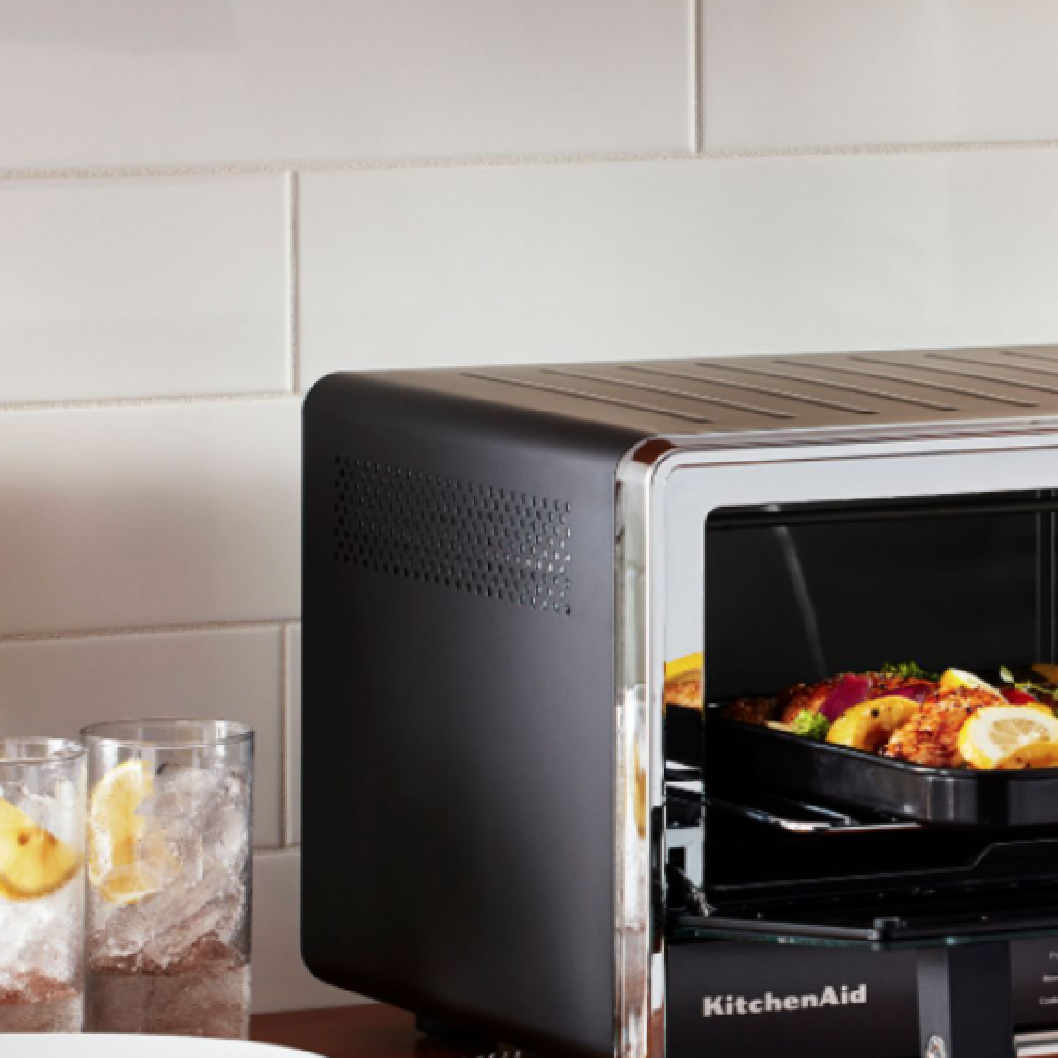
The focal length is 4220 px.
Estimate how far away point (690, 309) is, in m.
1.883
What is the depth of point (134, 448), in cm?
179.0
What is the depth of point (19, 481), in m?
1.772
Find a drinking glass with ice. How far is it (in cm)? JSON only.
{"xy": [171, 877], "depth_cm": 160.4}
